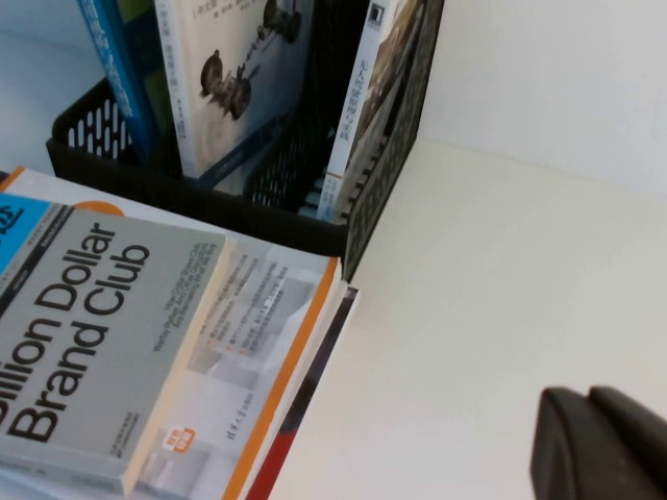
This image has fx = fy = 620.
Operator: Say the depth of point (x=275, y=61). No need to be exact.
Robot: Around 0.56 m
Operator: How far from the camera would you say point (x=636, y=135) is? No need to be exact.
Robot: Around 0.60 m
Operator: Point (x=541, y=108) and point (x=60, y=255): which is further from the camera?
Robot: Point (x=541, y=108)
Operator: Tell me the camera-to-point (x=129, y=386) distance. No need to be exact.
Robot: Around 0.34 m
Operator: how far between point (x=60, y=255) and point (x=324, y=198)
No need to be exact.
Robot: Around 0.19 m
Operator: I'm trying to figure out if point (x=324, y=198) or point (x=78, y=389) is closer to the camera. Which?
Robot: Point (x=78, y=389)
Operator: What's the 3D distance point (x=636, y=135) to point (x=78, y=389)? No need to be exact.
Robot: Around 0.53 m
